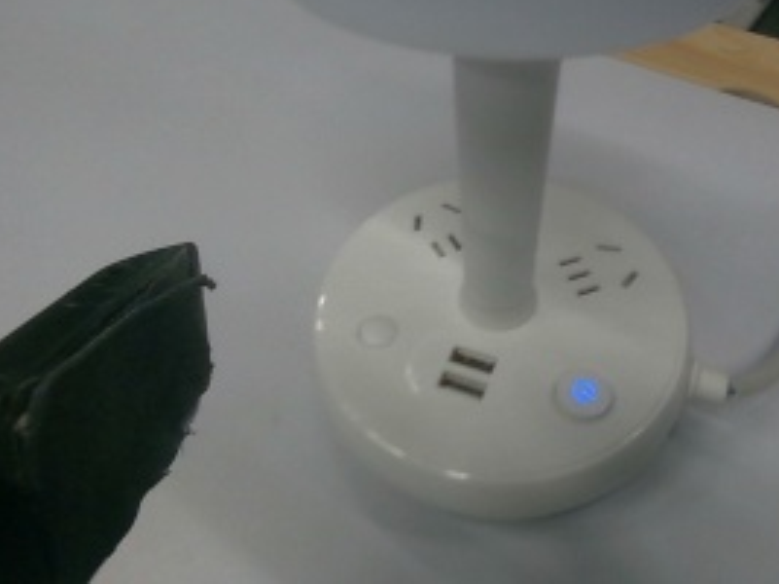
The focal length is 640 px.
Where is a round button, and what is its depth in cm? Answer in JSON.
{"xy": [584, 389], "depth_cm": 17.6}
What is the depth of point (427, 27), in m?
0.089
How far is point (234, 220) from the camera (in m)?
0.268
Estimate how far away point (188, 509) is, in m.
0.188
